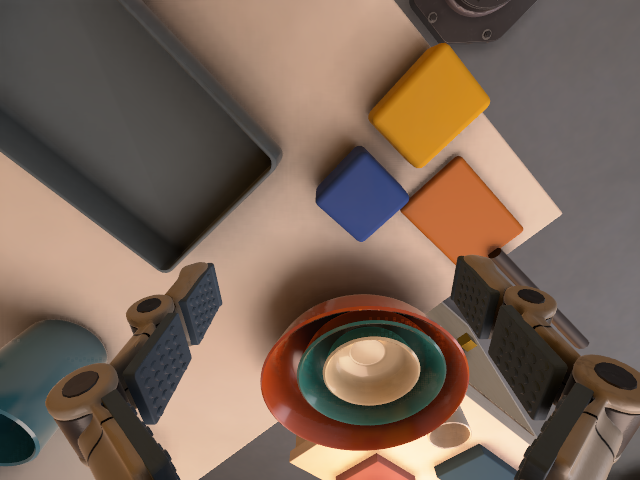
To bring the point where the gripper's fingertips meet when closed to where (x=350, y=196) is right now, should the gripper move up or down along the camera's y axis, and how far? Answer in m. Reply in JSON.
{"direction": "up", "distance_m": 0.048}

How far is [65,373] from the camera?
0.272m

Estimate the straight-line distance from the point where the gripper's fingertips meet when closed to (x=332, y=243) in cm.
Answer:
12.7

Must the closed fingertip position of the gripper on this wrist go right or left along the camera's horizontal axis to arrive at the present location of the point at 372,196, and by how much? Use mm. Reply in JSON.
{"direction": "right", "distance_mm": 30}

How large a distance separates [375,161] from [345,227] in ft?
0.166

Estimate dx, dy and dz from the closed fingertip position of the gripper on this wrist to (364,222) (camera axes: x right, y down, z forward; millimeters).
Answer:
(25, -30, 79)

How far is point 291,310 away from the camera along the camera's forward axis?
0.977 ft

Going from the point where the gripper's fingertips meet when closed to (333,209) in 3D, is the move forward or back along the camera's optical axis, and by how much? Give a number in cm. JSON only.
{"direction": "forward", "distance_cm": 7.5}

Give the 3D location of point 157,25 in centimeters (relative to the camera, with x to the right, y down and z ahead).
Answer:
(-9.6, -12.7, 18.0)

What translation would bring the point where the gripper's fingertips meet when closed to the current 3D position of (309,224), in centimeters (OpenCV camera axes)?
(-1.6, -3.1, 11.9)

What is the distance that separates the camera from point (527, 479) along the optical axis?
0.199ft

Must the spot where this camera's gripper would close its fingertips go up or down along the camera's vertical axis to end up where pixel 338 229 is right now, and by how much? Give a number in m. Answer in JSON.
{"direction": "up", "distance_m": 0.027}

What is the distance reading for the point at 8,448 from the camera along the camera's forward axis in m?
0.267

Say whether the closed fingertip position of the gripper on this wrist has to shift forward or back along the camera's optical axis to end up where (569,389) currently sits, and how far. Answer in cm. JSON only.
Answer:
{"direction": "back", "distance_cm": 6.0}

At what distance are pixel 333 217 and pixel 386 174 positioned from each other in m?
0.047

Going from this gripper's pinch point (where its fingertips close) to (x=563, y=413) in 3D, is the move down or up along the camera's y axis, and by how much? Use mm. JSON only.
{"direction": "down", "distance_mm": 20}

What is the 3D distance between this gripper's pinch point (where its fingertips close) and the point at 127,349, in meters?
0.082

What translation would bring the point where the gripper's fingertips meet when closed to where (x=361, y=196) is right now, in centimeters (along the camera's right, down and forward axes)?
(2.2, -4.8, 7.1)

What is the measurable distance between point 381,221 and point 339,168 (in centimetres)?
4.8

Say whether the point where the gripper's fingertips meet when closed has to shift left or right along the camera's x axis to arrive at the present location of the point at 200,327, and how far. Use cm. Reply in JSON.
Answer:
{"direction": "left", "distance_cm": 5.4}
